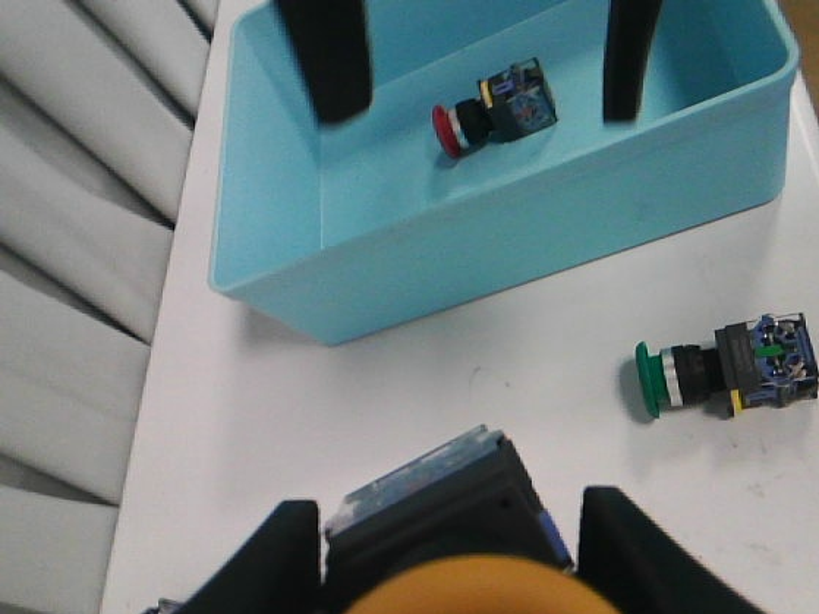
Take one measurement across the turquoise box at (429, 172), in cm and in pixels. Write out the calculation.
Physical span ≈ 31.5 cm
Endpoints: (221, 172), (784, 172)
Span in pixels = 784 − 221 = 563 px
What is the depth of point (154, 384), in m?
0.521
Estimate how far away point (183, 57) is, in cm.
63.7
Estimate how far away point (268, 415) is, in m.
0.467
